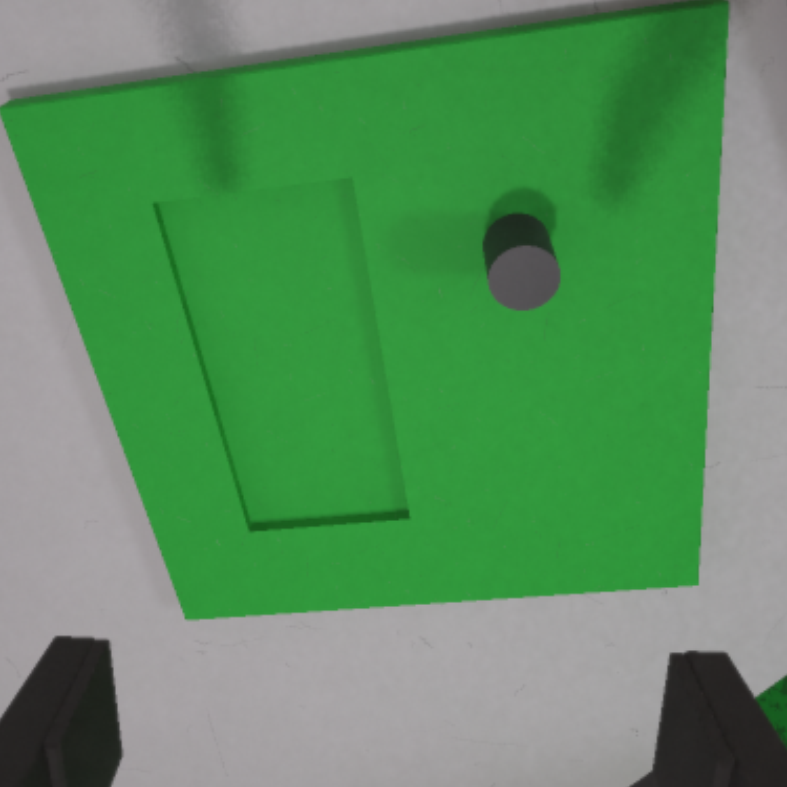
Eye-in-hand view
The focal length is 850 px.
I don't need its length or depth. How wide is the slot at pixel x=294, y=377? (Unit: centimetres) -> 5
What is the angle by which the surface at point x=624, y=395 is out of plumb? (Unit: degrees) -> 90
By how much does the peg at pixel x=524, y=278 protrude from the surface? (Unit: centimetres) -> 2
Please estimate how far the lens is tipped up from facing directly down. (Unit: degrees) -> 34
